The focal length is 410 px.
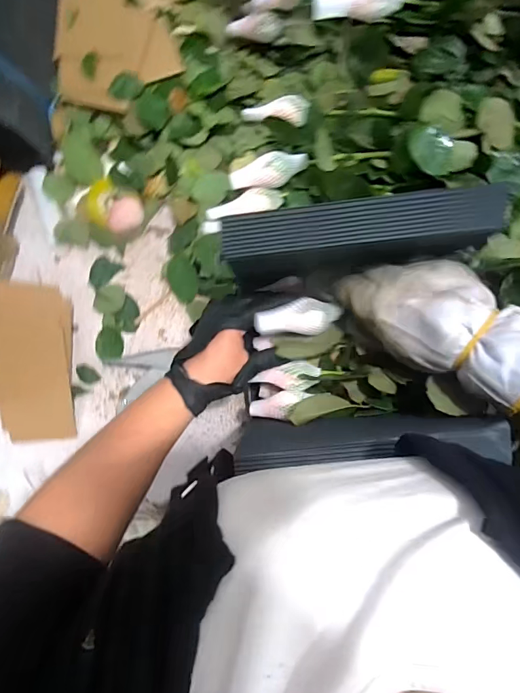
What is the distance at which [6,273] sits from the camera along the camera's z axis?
19.99 inches

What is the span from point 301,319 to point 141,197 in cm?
26.9

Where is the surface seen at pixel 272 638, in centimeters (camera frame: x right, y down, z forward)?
(0.5, 11.3, 15.9)

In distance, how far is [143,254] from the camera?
0.519 m

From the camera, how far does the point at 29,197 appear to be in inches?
20.43

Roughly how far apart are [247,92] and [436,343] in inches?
15.62

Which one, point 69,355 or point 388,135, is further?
point 69,355

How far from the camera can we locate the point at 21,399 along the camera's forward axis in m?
0.502

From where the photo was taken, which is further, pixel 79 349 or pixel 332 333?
pixel 79 349

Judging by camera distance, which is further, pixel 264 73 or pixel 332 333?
pixel 264 73

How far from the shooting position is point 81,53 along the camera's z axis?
1.650 feet

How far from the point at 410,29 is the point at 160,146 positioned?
12.19 inches

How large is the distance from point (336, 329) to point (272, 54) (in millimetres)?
355

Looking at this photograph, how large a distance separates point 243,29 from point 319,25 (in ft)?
0.296

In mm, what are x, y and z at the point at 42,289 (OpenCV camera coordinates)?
(-247, -64, 469)

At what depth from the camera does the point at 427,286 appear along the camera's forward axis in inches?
13.00

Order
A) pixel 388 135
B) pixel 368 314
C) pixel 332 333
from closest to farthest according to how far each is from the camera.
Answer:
pixel 368 314
pixel 332 333
pixel 388 135

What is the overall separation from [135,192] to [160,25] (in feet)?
0.703

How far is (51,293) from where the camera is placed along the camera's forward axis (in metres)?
0.472

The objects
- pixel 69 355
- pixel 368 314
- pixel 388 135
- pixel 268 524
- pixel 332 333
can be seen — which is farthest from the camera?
pixel 69 355

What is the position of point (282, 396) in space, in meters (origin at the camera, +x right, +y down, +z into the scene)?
(0.023, 0.051, 0.422)

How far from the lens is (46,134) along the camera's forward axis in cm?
49.0

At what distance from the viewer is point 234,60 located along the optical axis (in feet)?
1.673
